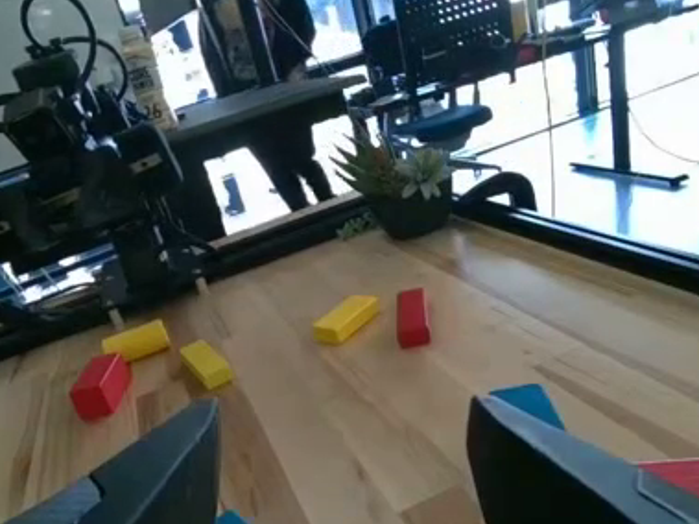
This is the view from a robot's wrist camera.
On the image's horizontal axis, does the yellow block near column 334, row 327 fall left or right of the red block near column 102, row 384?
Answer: right
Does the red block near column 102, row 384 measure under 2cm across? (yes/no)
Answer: no
